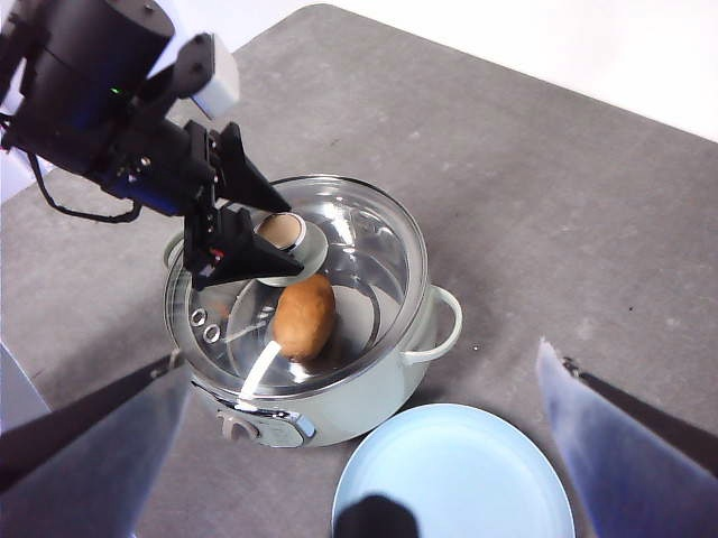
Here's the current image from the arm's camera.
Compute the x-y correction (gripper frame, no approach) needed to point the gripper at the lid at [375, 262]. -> right: 1 centimeter, down: 12 centimeters
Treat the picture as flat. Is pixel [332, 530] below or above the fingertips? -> below
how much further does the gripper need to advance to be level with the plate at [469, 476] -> 25 centimeters
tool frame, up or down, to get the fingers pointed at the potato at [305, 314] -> down
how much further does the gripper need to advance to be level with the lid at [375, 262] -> 38 centimeters
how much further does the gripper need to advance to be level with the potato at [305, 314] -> 30 centimeters
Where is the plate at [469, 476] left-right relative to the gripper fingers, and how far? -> right: 9 centimeters
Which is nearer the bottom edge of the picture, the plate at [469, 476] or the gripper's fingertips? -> the plate at [469, 476]
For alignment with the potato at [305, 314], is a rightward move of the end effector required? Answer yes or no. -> no
